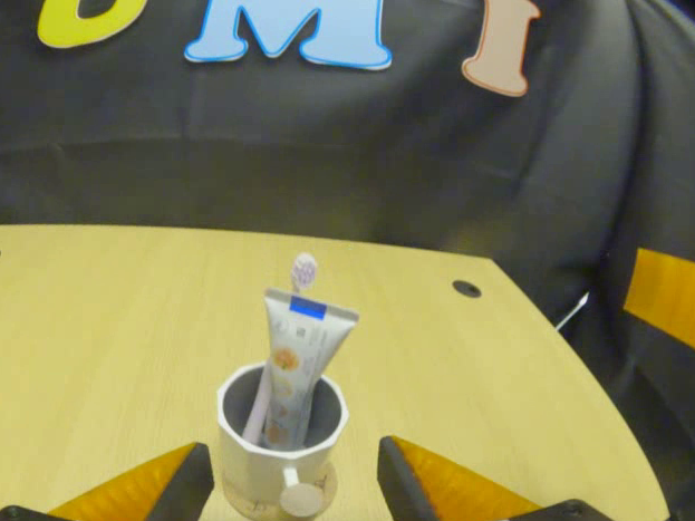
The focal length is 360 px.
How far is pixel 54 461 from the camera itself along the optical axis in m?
0.175

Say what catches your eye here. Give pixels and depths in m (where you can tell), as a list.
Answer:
- light wooden desktop (30, 360): 0.258 m
- white cup (259, 468)
- round wooden coaster (328, 483)
- toothpaste tube (300, 360)
- toothbrush (305, 271)

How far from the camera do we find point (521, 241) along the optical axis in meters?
0.633

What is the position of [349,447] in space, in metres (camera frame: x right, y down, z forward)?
(0.007, 0.186, 0.276)

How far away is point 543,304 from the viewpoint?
2.213 ft

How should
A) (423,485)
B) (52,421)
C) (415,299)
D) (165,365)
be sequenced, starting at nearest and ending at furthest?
(423,485) < (52,421) < (165,365) < (415,299)

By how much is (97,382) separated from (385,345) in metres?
0.327

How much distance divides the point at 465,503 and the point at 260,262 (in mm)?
493

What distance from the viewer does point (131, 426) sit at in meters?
0.238

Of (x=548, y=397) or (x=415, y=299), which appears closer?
(x=548, y=397)

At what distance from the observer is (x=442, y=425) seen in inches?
12.53

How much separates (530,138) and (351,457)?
0.620 metres

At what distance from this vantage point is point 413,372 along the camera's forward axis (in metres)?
0.383

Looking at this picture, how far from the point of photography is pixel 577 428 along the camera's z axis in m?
0.335

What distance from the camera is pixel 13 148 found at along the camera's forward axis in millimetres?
450

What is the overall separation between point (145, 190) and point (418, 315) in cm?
51.7

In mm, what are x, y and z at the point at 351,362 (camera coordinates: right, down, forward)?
(7, 127, 381)

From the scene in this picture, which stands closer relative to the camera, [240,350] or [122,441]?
[122,441]
